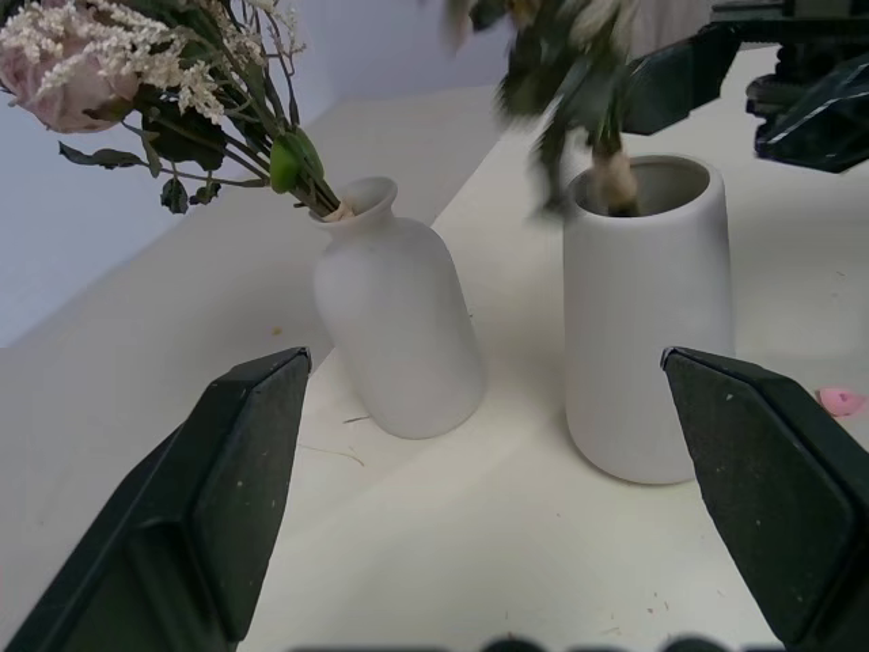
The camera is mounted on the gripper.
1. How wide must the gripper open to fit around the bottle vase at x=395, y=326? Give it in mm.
73 mm
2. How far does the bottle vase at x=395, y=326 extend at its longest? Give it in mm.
149 mm
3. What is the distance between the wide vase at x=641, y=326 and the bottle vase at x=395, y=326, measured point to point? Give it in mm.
116 mm
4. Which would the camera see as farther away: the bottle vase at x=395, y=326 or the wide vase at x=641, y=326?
the bottle vase
